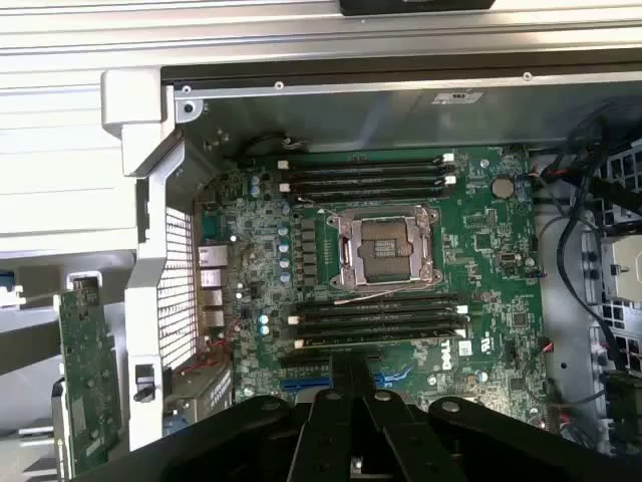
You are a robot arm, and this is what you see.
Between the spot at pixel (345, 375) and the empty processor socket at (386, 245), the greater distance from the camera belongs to the empty processor socket at (386, 245).
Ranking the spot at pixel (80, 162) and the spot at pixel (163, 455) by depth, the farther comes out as the spot at pixel (80, 162).
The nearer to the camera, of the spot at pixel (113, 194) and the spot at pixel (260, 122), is the spot at pixel (260, 122).
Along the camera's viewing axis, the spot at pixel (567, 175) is 36.2 cm out.
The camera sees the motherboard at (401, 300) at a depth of 35.5 cm.
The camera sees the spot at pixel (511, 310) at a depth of 36.0 cm.
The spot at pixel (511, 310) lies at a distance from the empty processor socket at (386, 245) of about 12.9 cm.
